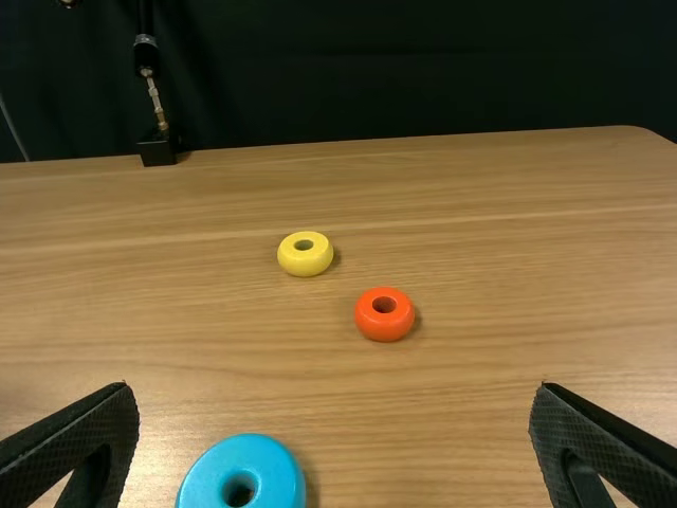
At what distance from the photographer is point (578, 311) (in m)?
0.31

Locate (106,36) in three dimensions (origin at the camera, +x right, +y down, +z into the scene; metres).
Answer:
(-0.346, -0.337, 0.622)

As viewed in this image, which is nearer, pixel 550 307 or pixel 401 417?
pixel 401 417

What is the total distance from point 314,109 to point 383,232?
1.211ft

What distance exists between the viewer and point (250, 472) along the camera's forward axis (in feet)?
0.67

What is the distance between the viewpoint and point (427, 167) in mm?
515

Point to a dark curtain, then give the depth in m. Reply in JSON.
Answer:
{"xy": [423, 74], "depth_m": 0.652}

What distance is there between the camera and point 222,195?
486 millimetres

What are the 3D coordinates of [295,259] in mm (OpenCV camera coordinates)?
(-30, 3, 347)

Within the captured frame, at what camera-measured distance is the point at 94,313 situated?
0.33 metres

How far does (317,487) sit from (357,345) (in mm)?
100

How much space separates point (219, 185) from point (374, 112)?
0.32 meters

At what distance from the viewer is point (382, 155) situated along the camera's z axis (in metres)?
0.56

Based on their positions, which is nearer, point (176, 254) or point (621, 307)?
point (621, 307)

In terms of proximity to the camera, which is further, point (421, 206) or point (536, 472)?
point (421, 206)

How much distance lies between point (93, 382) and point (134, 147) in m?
0.55

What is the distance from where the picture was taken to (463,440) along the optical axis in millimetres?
232

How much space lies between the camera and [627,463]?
0.209ft
